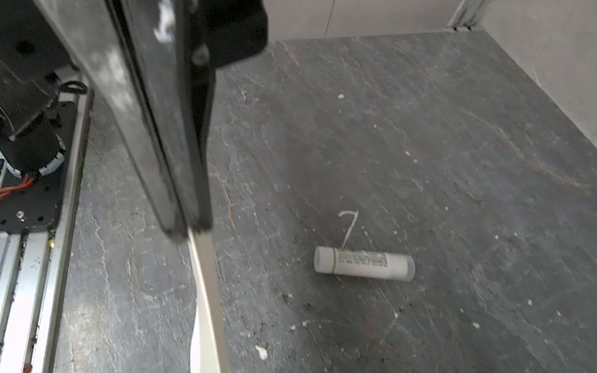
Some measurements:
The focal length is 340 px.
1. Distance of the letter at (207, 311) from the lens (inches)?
approx. 3.6 inches
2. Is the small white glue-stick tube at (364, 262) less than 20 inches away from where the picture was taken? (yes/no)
yes
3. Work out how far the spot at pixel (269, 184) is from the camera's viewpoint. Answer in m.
approx. 0.434 metres
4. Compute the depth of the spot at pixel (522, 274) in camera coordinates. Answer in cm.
approx. 43.0 centimetres
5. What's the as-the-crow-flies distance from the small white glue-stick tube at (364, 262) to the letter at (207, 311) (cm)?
approx. 29.4 centimetres
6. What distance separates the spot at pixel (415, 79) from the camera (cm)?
approx. 61.8 centimetres
